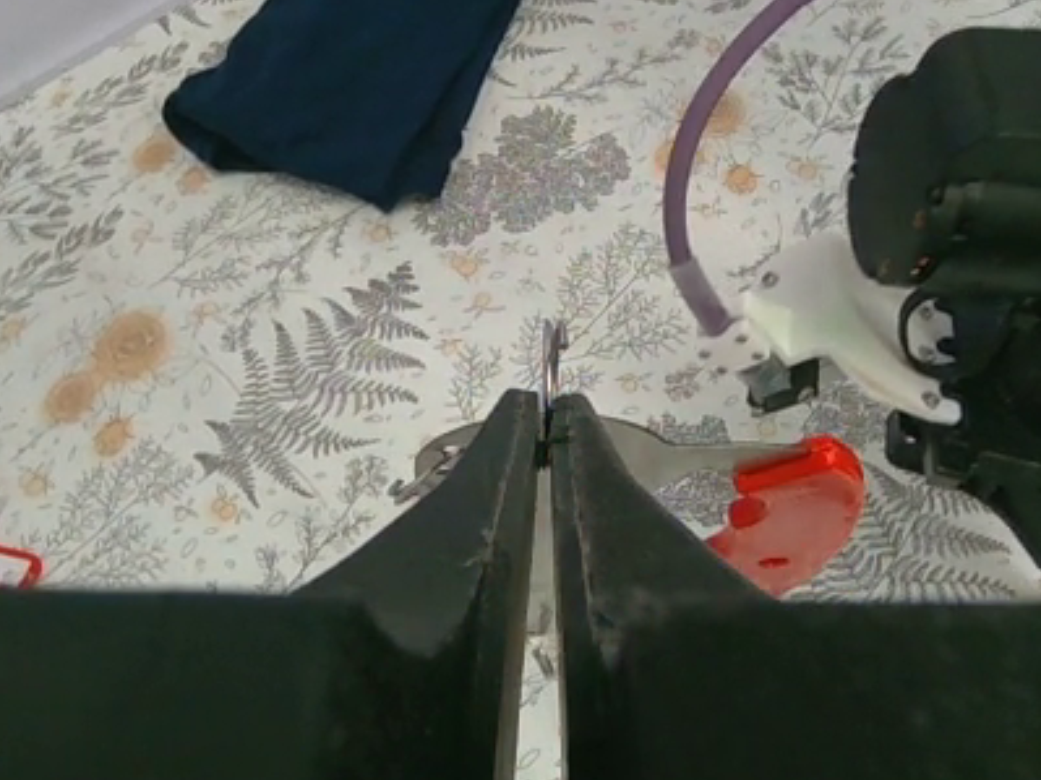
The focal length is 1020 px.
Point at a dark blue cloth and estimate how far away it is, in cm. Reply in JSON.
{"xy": [345, 87], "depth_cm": 62.2}
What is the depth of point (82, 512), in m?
0.516
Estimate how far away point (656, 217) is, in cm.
57.9
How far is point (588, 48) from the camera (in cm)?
65.5
